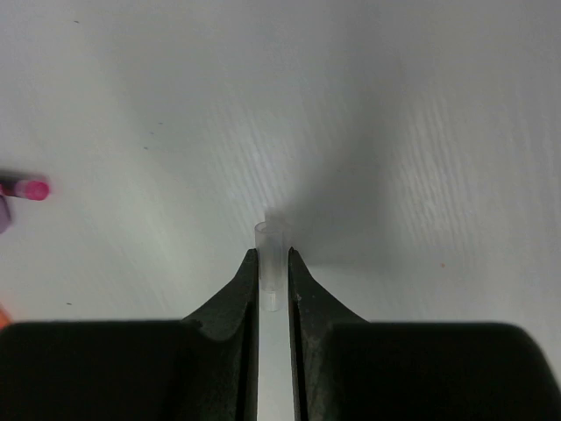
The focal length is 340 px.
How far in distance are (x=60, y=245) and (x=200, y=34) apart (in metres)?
0.13

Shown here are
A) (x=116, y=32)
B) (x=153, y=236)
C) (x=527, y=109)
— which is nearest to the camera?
(x=527, y=109)

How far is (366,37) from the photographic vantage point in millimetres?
114

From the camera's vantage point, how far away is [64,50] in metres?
0.14

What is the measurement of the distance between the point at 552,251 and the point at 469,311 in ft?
0.13

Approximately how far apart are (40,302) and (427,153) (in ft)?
0.74

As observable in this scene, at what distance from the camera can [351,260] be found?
0.15m

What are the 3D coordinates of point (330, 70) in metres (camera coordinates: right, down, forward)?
(0.018, -0.050, 0.120)

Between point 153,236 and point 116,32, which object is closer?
point 116,32

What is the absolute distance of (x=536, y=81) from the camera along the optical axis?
108 mm

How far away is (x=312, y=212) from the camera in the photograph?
5.58 inches

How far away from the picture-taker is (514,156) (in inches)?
4.60

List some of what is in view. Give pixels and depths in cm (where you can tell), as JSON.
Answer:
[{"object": "thin pen", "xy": [31, 189], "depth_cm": 16.3}, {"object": "small clear pen cap", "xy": [266, 241]}]

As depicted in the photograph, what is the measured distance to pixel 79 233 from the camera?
0.17 m

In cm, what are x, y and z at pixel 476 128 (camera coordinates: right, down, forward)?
(6.8, -2.8, 11.6)

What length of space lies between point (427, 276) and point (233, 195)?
88 millimetres

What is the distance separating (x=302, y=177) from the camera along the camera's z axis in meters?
0.14

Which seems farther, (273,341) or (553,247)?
(273,341)
